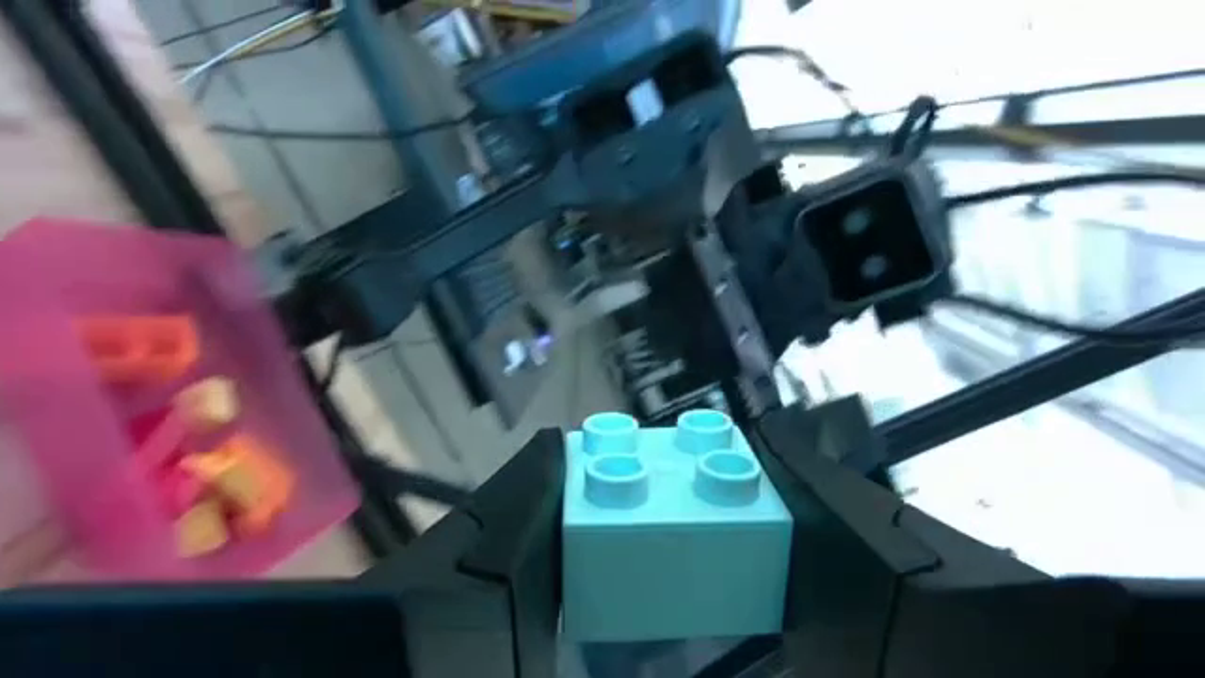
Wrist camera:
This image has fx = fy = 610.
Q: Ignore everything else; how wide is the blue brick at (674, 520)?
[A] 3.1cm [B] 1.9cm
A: A
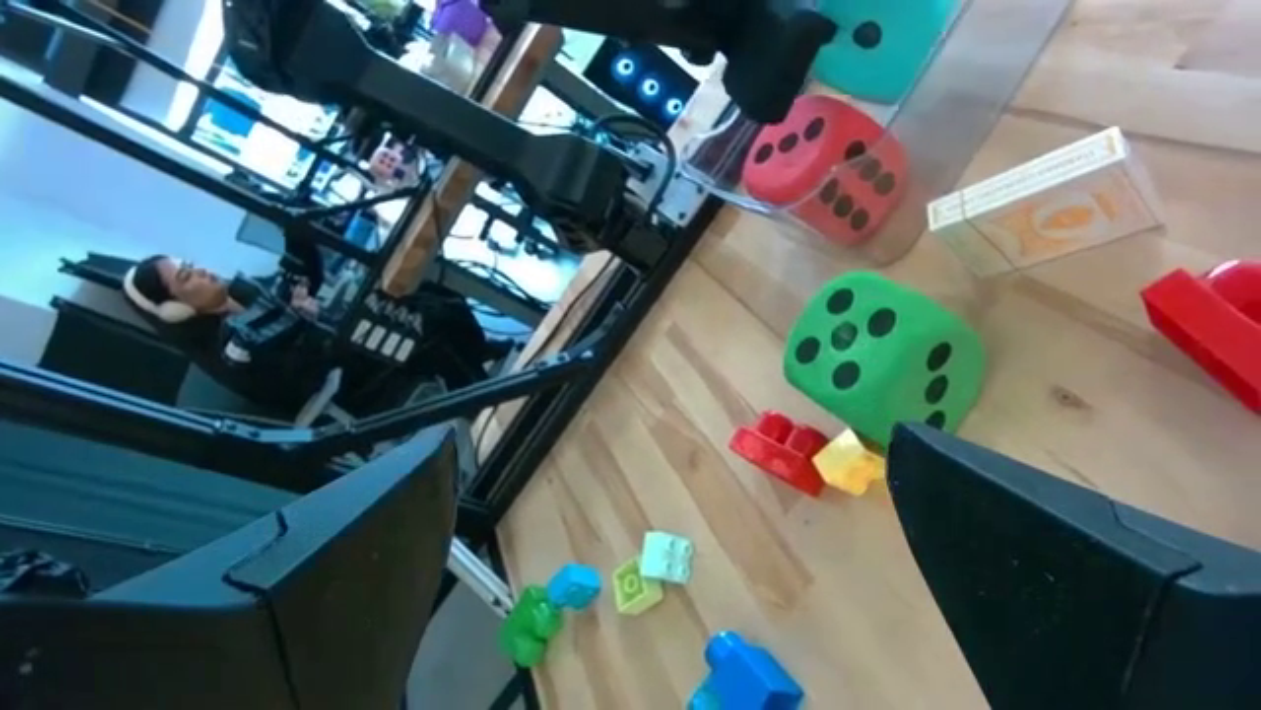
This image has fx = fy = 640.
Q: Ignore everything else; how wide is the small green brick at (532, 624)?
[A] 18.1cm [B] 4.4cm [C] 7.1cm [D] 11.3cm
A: B
